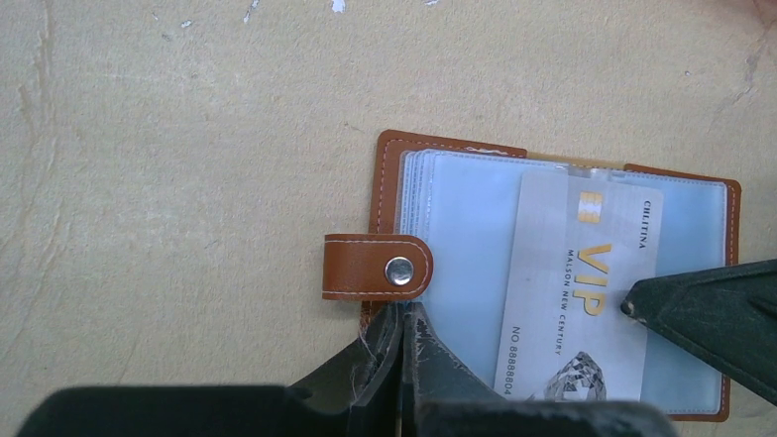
Q1. Using clock directions with 12 straight ahead, is the pale credit card at (588, 218) nearer 9 o'clock or 3 o'clock for someone in front of the camera facing it?
(A) 9 o'clock (B) 3 o'clock
A1. A

Q2. If the camera had to dodge the pale credit card at (588, 218), which way should it dodge, right or left?
(A) left (B) right
A2. A

